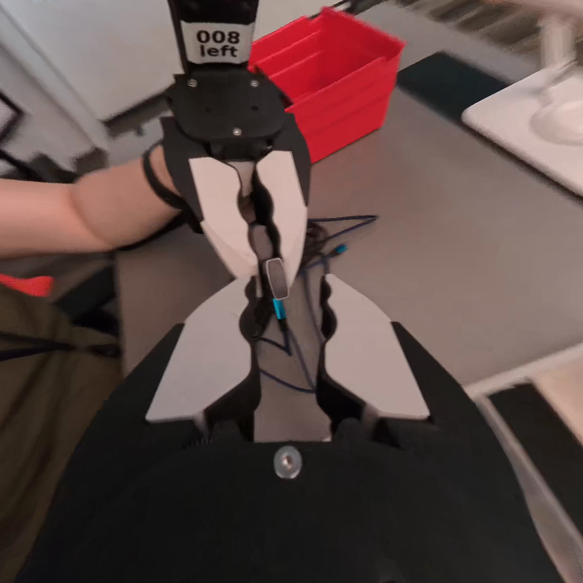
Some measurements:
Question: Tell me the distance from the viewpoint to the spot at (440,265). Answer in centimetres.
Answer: Approximately 28.2 centimetres.

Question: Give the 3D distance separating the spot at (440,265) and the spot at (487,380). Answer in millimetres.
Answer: They're about 125 millimetres apart.

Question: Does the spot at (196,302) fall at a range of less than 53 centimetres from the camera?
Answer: Yes.

